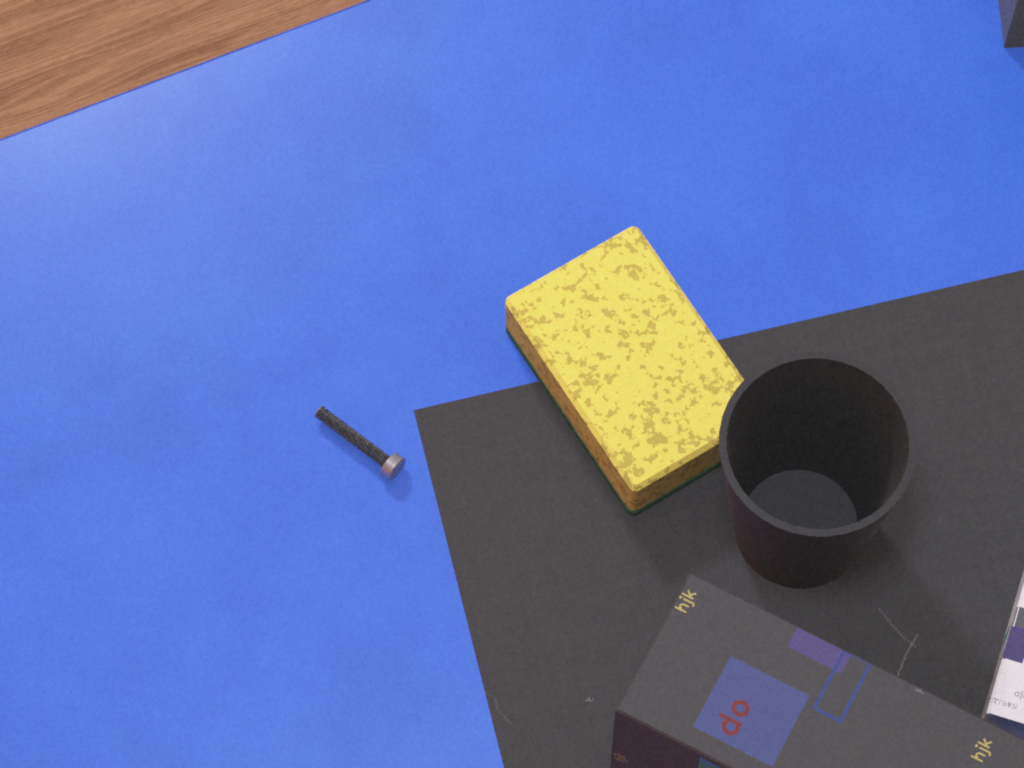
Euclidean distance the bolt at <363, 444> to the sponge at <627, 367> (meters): 0.11
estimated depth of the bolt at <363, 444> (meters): 1.43
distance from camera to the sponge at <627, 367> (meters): 1.41
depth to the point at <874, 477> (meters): 1.38
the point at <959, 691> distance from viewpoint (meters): 1.39
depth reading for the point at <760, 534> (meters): 1.34
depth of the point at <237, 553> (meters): 1.42
